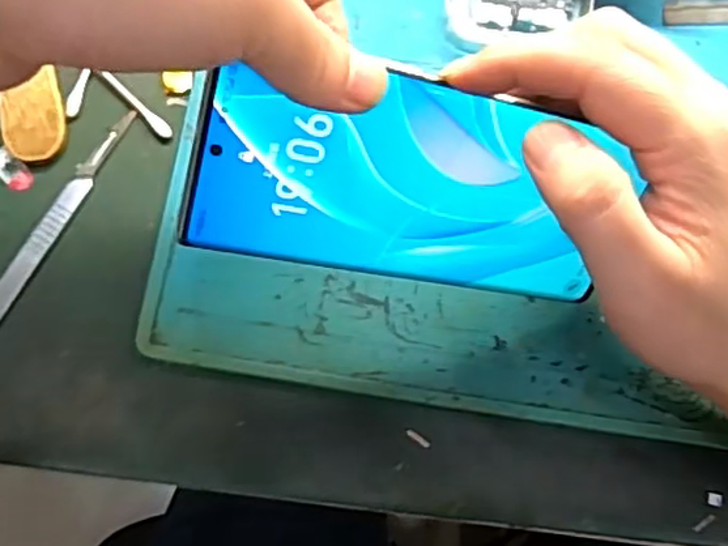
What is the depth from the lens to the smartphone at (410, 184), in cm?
25.2
